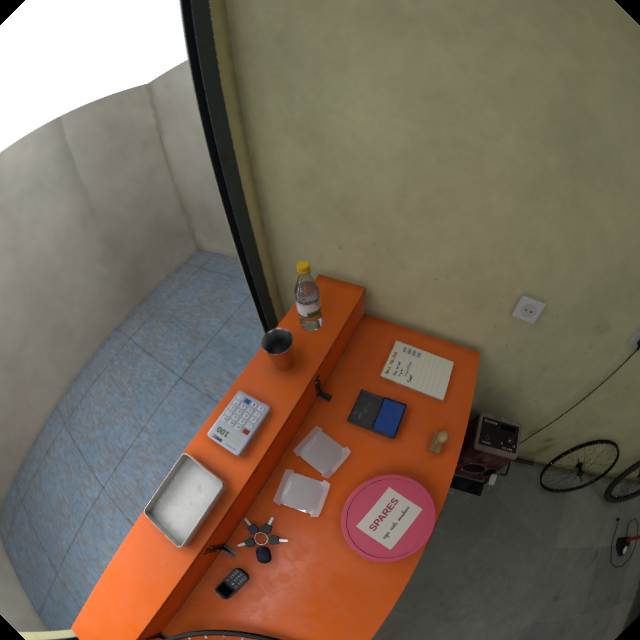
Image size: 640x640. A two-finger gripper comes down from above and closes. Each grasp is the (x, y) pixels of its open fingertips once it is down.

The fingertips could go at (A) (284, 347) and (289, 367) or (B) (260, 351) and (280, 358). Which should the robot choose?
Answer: A

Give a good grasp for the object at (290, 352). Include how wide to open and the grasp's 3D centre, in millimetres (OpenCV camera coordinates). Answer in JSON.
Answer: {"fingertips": [[267, 362], [298, 352]], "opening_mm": 79, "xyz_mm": [-89, 90, 621]}

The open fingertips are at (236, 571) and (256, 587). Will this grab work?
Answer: No

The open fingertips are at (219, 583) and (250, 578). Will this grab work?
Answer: No

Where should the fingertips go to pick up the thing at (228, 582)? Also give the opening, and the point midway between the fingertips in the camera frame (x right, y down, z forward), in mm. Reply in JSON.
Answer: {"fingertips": [[219, 572], [249, 590]], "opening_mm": 89, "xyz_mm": [-214, 651, 394]}

